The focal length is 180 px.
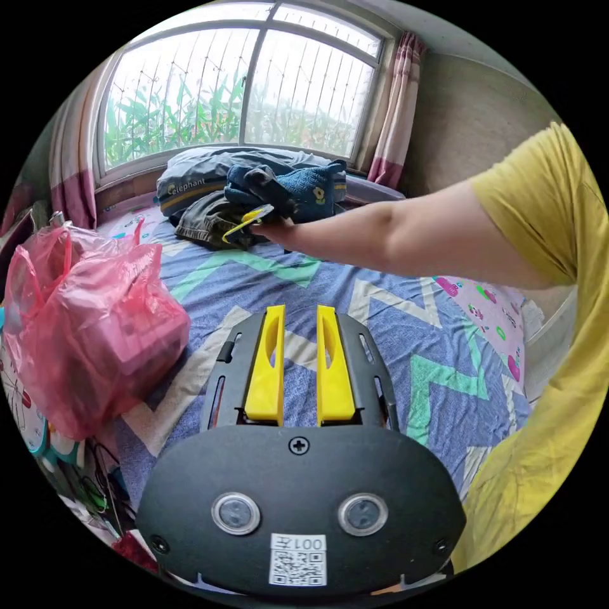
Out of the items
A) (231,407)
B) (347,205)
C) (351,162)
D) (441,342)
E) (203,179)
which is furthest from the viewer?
(351,162)

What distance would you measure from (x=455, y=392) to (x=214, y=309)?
0.580 meters

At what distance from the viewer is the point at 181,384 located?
23.8 centimetres

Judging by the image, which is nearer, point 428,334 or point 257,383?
point 257,383

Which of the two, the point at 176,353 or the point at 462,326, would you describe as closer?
the point at 176,353

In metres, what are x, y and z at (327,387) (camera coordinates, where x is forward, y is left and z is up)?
(0.072, -0.008, -0.034)

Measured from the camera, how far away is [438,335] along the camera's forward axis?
1.376ft

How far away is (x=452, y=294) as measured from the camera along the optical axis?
2.264 ft

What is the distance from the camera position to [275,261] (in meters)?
0.489

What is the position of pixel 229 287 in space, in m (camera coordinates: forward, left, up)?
(0.397, 0.187, 0.051)

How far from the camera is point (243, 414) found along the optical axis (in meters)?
0.062

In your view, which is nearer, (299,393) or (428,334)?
(299,393)

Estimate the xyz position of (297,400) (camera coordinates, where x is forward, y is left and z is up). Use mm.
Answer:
(264, 18, -146)

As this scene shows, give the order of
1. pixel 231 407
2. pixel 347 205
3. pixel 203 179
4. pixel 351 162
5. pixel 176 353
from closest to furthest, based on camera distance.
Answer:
pixel 231 407 < pixel 176 353 < pixel 203 179 < pixel 347 205 < pixel 351 162

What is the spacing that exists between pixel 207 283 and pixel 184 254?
0.582ft

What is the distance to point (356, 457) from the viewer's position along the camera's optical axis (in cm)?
4.2

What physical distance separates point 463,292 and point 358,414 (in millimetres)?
1061

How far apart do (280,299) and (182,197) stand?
67.1 cm

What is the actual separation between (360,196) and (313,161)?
0.548 m

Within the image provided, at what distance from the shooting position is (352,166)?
5.069 feet

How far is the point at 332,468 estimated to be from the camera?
39mm

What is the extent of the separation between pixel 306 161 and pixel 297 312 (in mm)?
867

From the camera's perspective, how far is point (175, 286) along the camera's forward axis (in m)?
0.369
